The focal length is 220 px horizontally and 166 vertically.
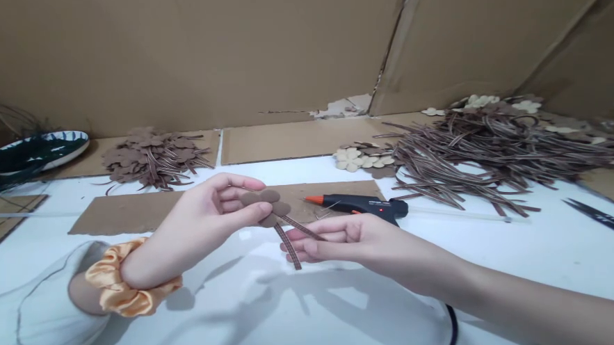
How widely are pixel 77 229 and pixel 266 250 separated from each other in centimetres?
26.0

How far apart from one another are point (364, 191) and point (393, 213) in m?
0.069

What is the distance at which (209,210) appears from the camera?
16.5 cm

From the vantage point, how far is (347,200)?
0.295 meters

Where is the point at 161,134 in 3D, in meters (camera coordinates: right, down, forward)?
(-0.282, -0.099, 0.400)

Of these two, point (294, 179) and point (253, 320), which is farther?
point (294, 179)

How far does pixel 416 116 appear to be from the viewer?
0.555 meters

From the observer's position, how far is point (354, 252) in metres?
0.173

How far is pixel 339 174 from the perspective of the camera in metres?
0.379

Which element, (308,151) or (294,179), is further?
(308,151)

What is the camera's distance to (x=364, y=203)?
0.964 ft

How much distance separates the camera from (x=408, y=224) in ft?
0.984

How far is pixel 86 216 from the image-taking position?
268 millimetres

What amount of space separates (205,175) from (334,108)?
0.401m

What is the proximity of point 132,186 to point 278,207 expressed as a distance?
0.945 feet

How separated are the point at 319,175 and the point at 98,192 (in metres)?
0.361

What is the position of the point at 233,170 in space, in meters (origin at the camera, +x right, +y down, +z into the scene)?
(-0.128, -0.005, 0.375)

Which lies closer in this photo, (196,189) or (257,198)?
(196,189)

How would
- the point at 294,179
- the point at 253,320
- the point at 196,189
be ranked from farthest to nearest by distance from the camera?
the point at 294,179 > the point at 253,320 > the point at 196,189

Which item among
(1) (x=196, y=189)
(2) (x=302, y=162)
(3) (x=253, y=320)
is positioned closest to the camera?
(1) (x=196, y=189)

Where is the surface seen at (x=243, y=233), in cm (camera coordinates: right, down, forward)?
(-7.9, 10.2, 26.7)

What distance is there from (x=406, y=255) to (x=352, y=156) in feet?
0.845

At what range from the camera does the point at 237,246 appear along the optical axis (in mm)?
251
